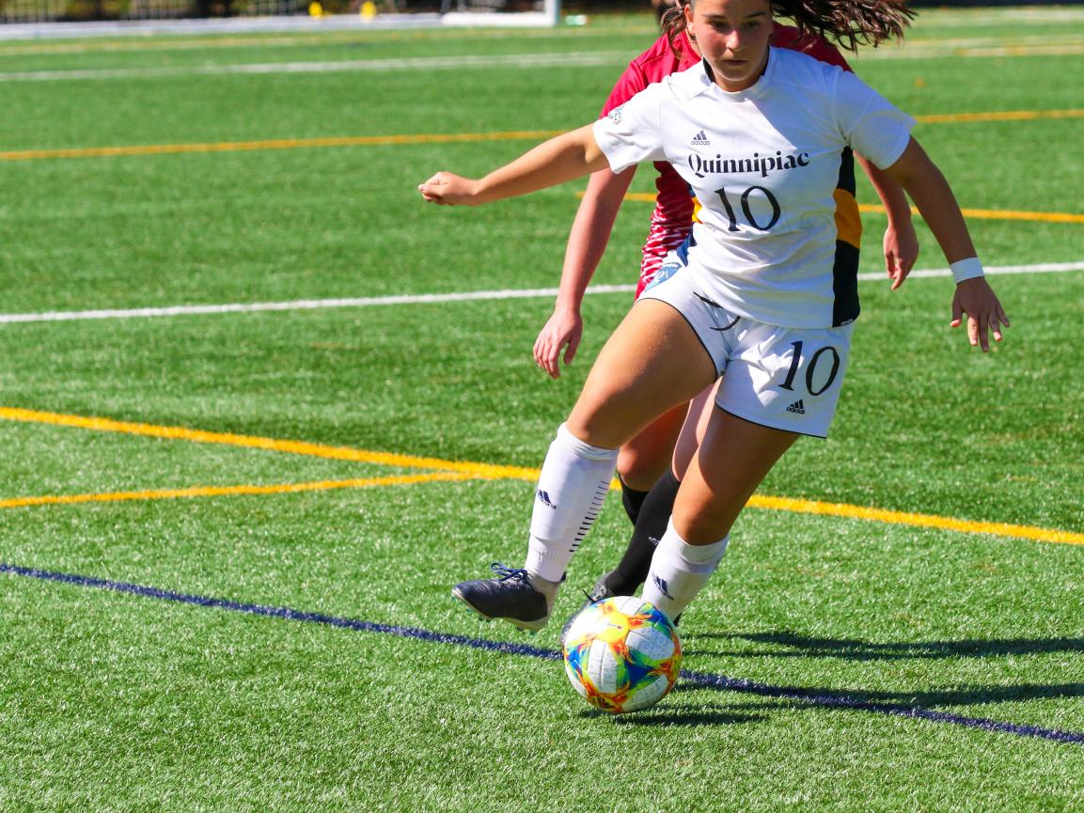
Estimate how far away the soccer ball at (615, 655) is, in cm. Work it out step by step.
Opposite edges: (562, 654), (681, 654)
Physical size ≈ 26.1 cm
Size in pixels = 681 − 562 = 119 px
Focal length ≈ 3970 px
Distance from the camera = focal length × physical size / size in pixels = 3970 × 26.1 / 119 = 870.7 cm
